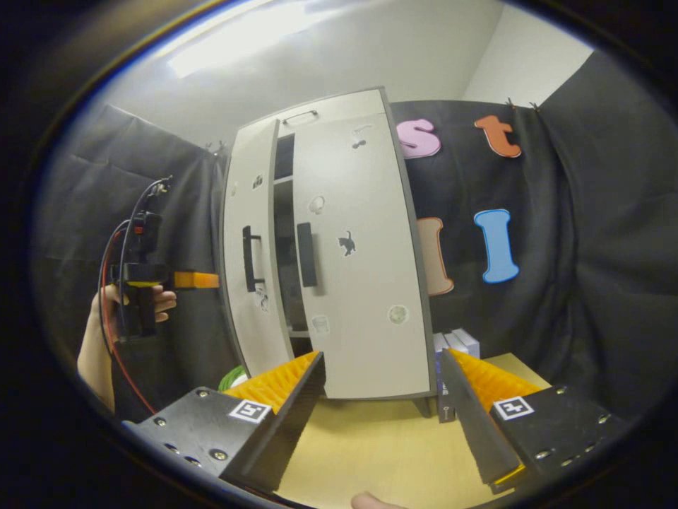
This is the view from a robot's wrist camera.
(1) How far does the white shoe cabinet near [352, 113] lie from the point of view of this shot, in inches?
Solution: 20.9 in
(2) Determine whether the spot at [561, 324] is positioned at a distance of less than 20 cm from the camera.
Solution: Nope
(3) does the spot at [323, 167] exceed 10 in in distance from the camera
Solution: Yep
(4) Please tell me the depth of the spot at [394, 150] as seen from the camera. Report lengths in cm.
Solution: 47.0 cm
